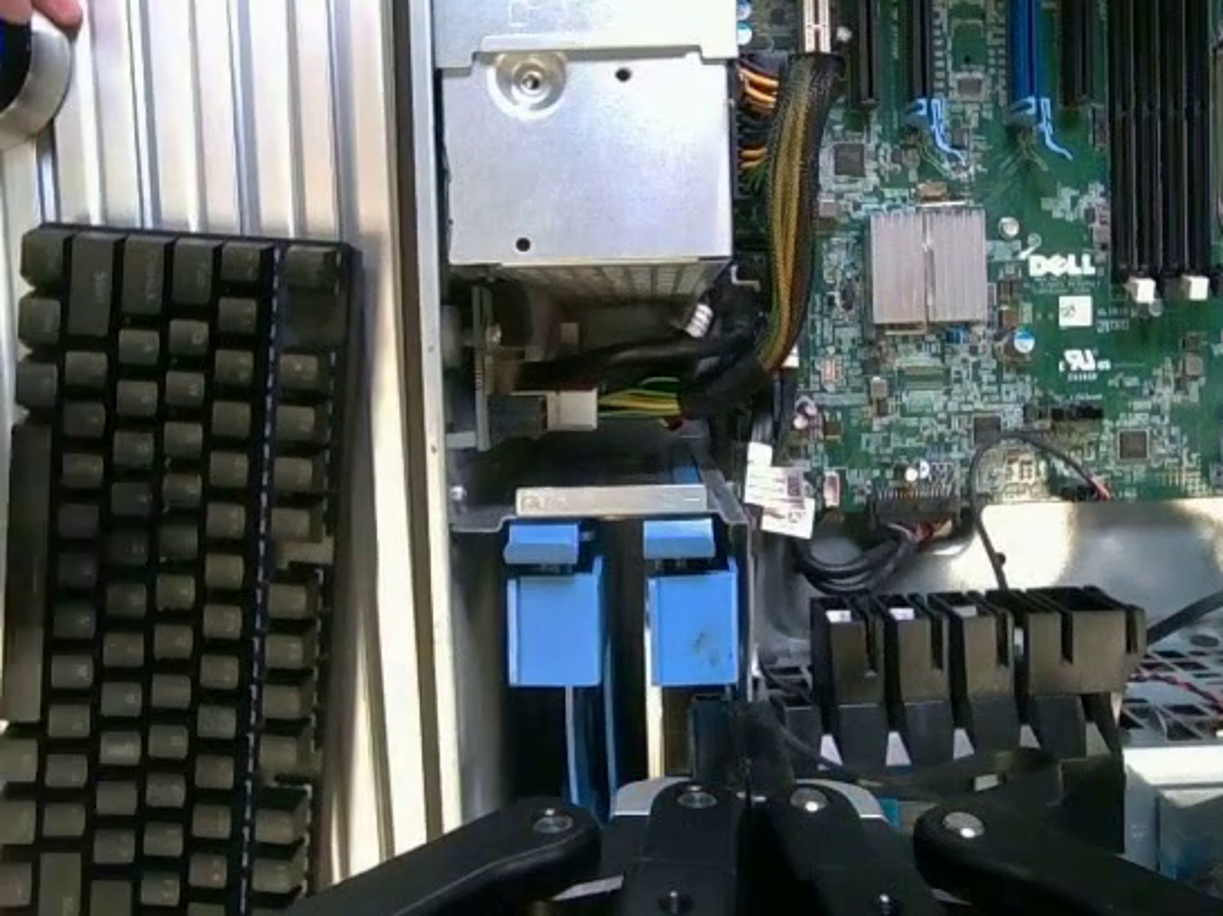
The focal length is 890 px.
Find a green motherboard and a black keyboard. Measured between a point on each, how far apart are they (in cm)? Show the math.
Green motherboard: pixel (1219, 371), depth: about 34.8 cm
Black keyboard: pixel (182, 378), depth: about 33.0 cm
Offset in the image plane: about 40.2 cm
Depth offset = 34.8 - 33.0 = 1.8 cm
Total distance = sqrt(offset in the image plane^2 + depth offset^2) = sqrt(40.2^2 + 1.8^2) = 40.2 cm
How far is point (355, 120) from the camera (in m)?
0.362
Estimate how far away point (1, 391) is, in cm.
36.2
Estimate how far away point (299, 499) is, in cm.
33.7
